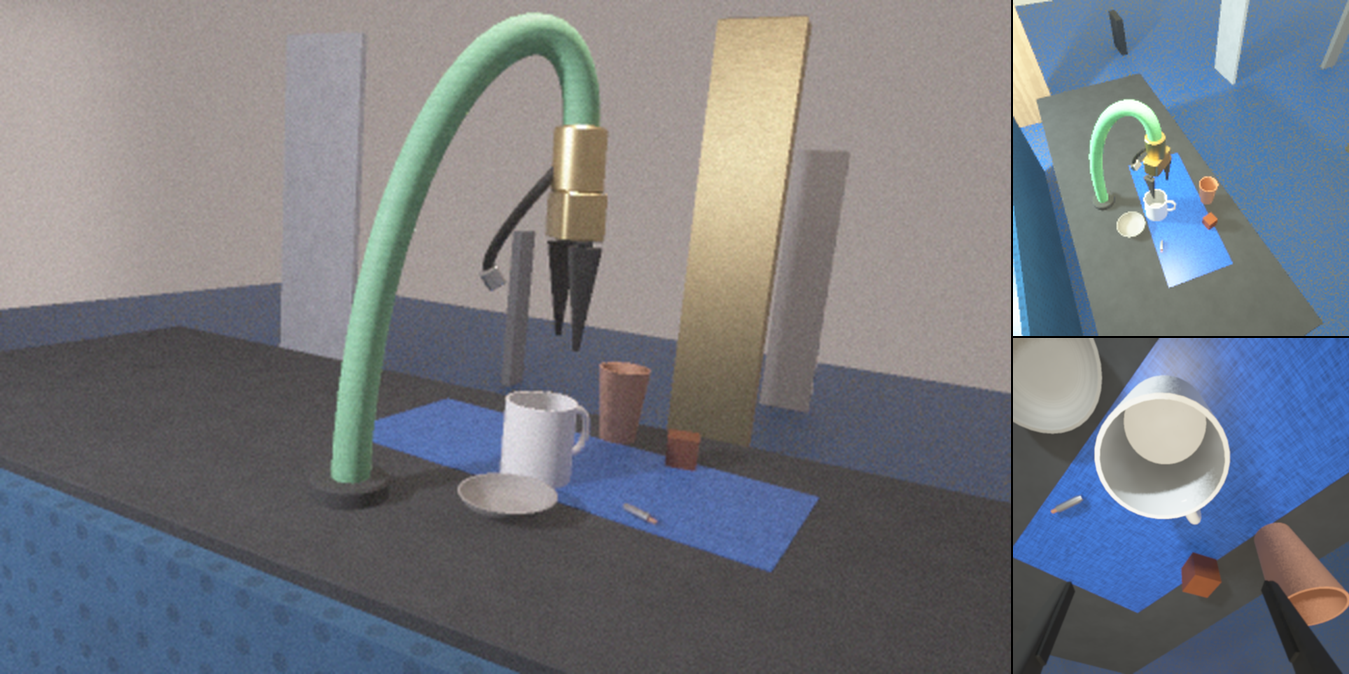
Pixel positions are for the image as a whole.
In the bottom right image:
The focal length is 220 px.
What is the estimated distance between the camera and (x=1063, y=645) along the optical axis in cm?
50.1

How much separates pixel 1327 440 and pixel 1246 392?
0.106 m

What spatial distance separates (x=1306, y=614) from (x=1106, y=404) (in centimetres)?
31.8

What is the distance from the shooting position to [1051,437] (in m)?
0.231

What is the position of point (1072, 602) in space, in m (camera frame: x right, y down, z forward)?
(-0.201, 0.180, 0.407)

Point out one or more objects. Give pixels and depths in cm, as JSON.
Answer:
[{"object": "cup", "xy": [1299, 574], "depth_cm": 23.3}, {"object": "plug", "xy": [1068, 504], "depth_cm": 26.7}, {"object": "cube", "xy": [1200, 575], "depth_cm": 30.7}, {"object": "mug", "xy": [1163, 450], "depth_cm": 24.0}, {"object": "bowl", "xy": [1035, 378], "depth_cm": 19.7}]

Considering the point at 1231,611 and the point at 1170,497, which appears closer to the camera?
the point at 1170,497

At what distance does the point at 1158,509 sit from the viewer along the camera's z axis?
0.178 meters

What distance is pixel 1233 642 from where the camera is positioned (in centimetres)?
183.4

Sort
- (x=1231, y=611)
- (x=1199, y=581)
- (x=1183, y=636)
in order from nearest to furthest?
(x=1199, y=581)
(x=1231, y=611)
(x=1183, y=636)

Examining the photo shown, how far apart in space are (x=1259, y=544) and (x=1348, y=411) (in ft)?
0.577

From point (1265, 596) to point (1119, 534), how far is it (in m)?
0.245

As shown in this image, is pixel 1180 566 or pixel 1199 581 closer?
pixel 1199 581

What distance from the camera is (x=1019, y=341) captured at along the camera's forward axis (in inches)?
7.11

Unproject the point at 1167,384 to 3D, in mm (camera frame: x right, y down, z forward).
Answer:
(-10, -85, 156)

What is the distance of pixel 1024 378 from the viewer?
0.196m

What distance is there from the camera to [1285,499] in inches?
11.37

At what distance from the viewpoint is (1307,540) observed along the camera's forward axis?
0.335 m
